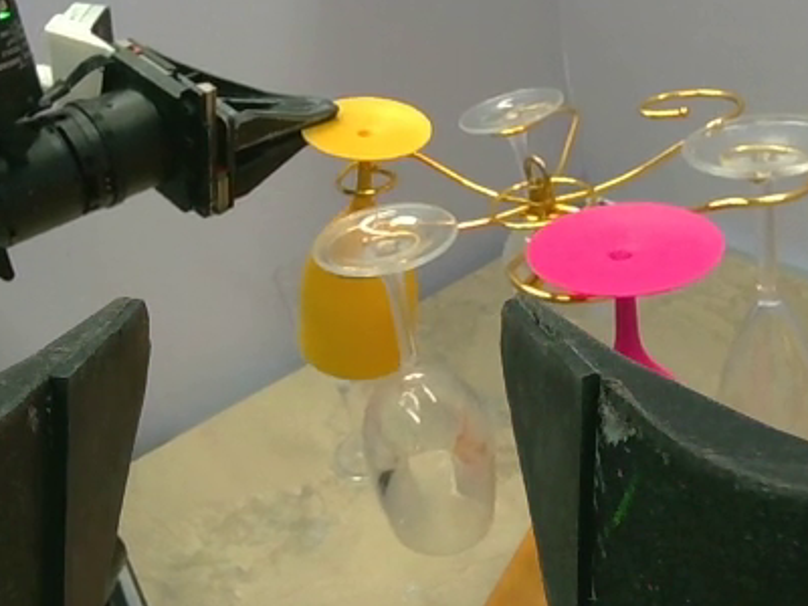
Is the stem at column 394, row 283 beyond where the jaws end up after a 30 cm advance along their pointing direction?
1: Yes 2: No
2
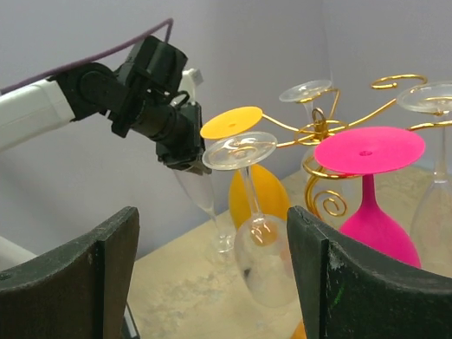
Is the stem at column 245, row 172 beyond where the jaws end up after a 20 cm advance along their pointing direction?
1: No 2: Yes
1
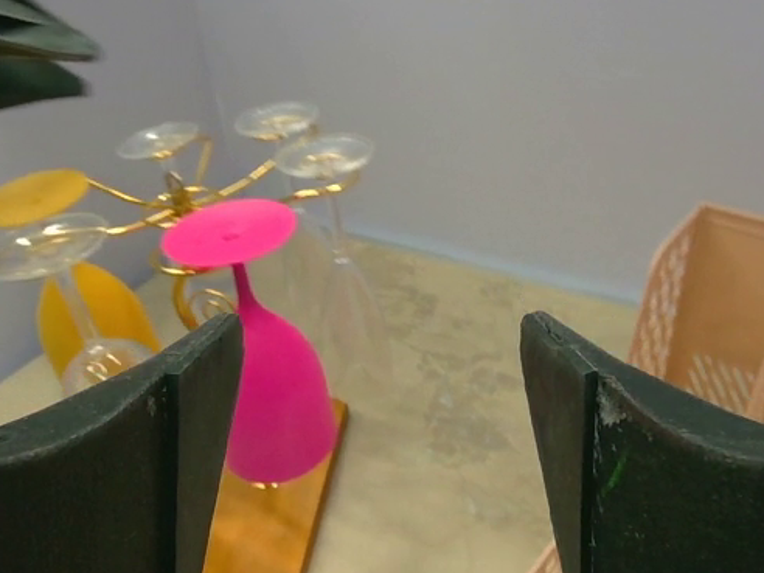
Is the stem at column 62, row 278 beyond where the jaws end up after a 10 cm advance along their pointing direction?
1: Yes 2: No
1
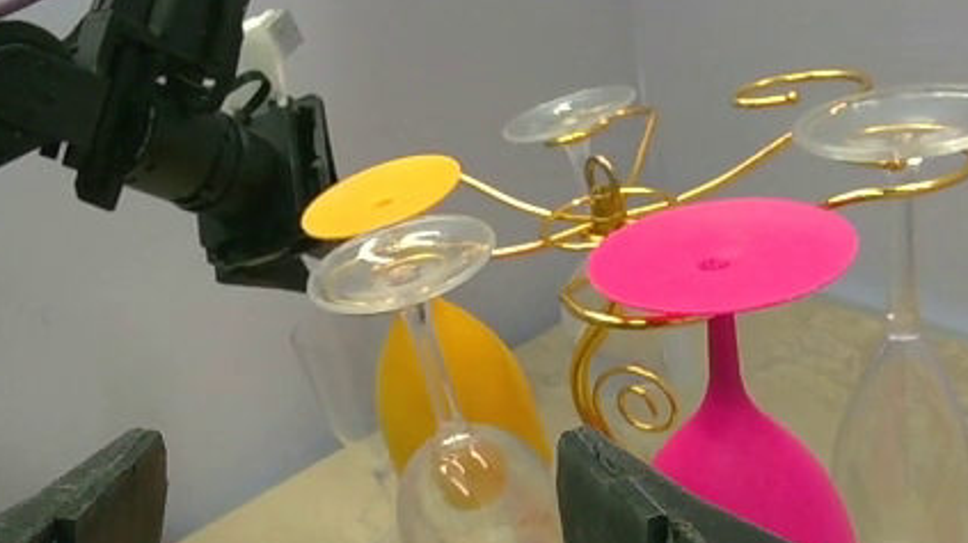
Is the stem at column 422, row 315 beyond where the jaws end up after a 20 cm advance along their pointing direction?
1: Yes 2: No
2
